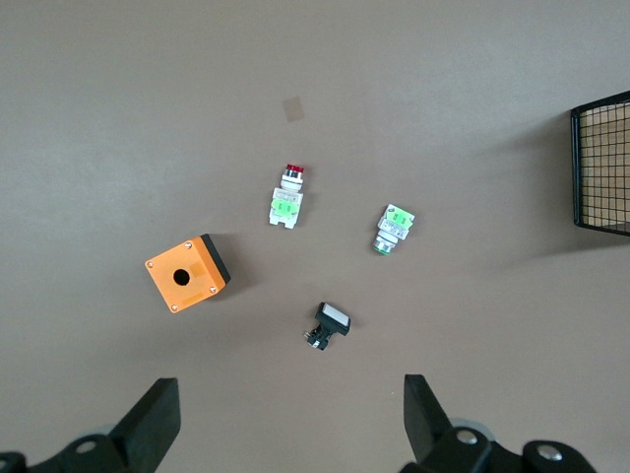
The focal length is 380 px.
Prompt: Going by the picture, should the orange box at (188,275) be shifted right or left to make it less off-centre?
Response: Right.

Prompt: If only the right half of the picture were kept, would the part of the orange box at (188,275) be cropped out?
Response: Yes.

